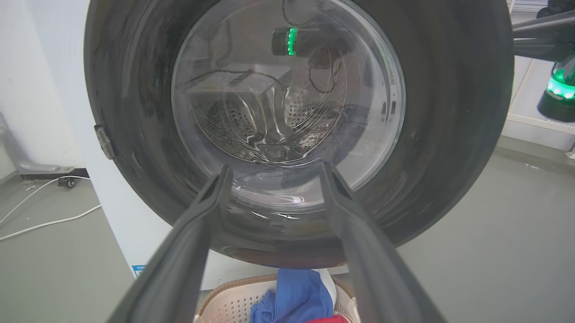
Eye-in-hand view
Input: Quick one: the spot at pixel (452, 236) or the spot at pixel (58, 296), which is farther out from the camera?
Output: The spot at pixel (452, 236)
Input: Quick one: the spot at pixel (519, 143) or the spot at pixel (454, 262), which is farther out from the camera?
Output: The spot at pixel (519, 143)
Input: Quick one: the spot at pixel (45, 227) or the spot at pixel (128, 217), which is farther out from the camera?
Output: The spot at pixel (45, 227)
Input: How far away from the viewer does the spot at pixel (112, 240) sit? (Unit: centimeters)
Output: 67.6 centimeters
Input: What distance is there between the spot at pixel (45, 227) and the spot at pixel (452, 236)? (Unit: centimeters)
Output: 140.8 centimeters
